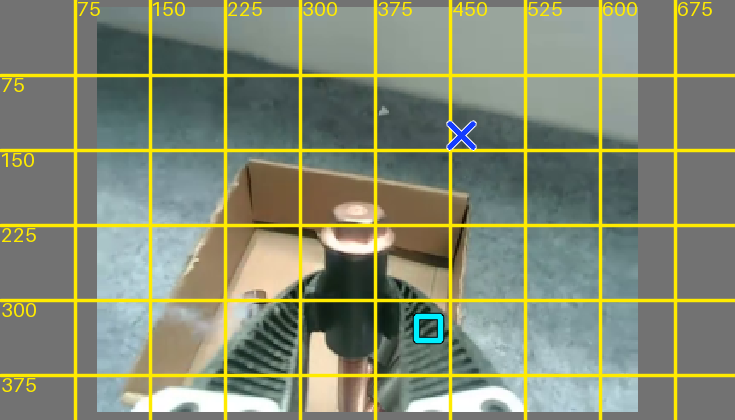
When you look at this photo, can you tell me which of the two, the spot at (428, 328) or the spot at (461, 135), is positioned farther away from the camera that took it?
the spot at (461, 135)

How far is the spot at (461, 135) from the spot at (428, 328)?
27.5 centimetres

